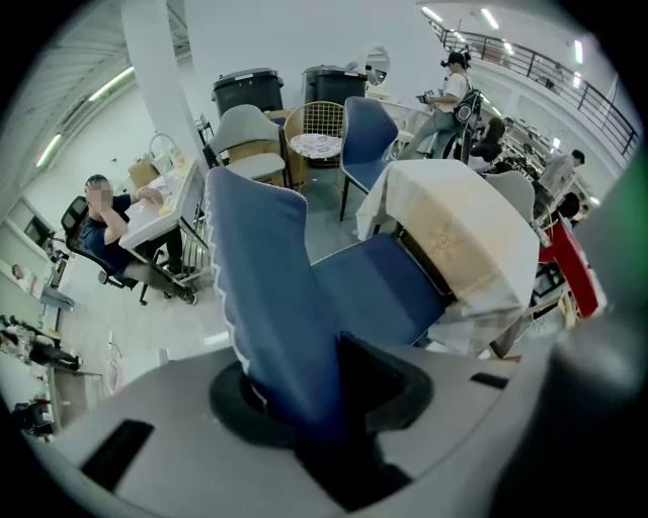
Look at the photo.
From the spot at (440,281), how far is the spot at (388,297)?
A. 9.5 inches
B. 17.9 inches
A. 9.5 inches
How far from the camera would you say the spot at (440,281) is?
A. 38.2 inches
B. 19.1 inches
B. 19.1 inches
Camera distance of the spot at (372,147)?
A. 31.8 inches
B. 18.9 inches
A. 31.8 inches
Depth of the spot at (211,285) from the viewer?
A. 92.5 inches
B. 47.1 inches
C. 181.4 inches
B. 47.1 inches
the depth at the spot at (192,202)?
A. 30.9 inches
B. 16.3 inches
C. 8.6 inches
A. 30.9 inches
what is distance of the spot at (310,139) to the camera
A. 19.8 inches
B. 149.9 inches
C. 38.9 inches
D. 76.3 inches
C. 38.9 inches
